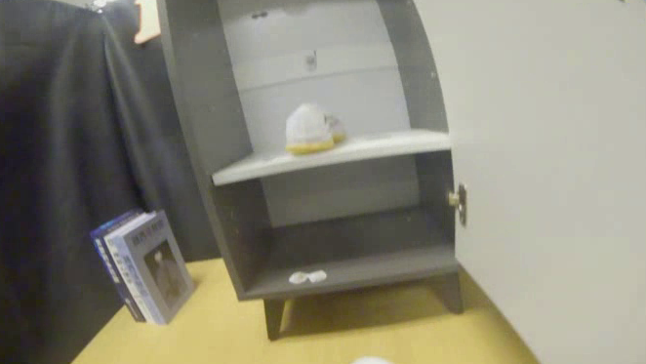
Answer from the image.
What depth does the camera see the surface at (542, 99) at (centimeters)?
21.2 cm.
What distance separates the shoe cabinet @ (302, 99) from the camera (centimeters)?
66.3 cm.
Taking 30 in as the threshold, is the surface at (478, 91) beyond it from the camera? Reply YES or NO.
NO.
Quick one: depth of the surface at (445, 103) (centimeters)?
40.3 cm.
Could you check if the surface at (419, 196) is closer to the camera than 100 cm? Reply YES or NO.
YES.
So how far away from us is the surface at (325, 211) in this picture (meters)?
0.720 m.
